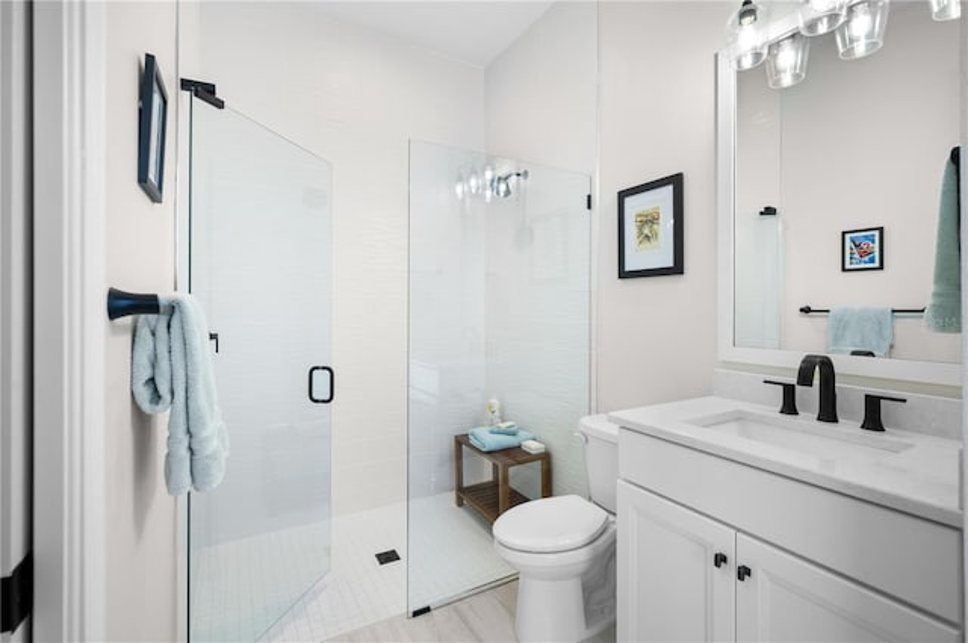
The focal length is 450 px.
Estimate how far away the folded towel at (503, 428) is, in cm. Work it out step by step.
Edge pixels: (488, 428), (518, 428)
True size ≈ 15.1 cm
Apparent size = 518 - 488 = 30 px
Depth = focal length · true size / apparent size = 450 · 15.1 / 30 = 226.5 cm
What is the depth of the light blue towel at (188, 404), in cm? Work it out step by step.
Edge pixels: (159, 297), (193, 492)
True size ≈ 38.2 cm
Apparent size = √((193 - 159)² + (492 - 297)²) = 198 px
Depth = focal length · true size / apparent size = 450 · 38.2 / 198 = 86.8 cm
